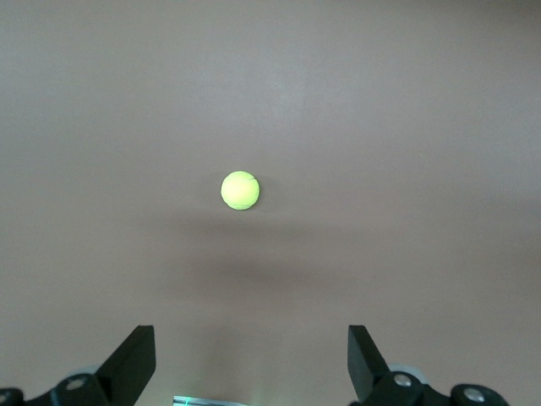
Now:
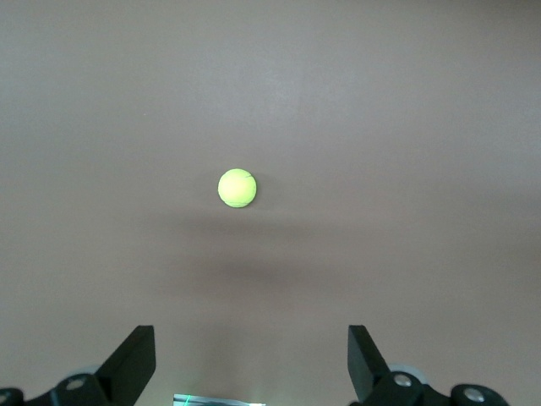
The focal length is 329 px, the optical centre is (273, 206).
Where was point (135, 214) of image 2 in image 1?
[138, 215]
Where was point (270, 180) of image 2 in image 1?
[272, 183]
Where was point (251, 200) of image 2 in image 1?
[254, 202]
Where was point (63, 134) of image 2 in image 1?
[67, 134]
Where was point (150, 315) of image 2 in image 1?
[150, 316]
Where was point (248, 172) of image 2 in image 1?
[251, 175]
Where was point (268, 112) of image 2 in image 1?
[272, 115]
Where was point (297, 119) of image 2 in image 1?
[300, 122]
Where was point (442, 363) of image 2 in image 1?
[441, 366]
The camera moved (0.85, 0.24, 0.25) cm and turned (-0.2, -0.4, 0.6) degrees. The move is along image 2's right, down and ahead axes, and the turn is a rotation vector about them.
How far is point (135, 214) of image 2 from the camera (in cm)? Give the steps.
Same point in image 1: (138, 215)
Lens distortion: small
Without the rotation = (138, 215) rotated by (0.2, 0.4, -0.6) degrees = (141, 215)
Shift in x = 141 - 135 = 6 px, too small to triangulate
Estimated depth: about 61.0 cm
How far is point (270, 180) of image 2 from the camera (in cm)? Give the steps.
Same point in image 1: (272, 183)
Lens distortion: small
Without the rotation = (272, 183) rotated by (0.2, 0.4, -0.6) degrees = (274, 182)
Shift in x = 274 - 270 = 4 px, too small to triangulate
Estimated depth: about 59.7 cm
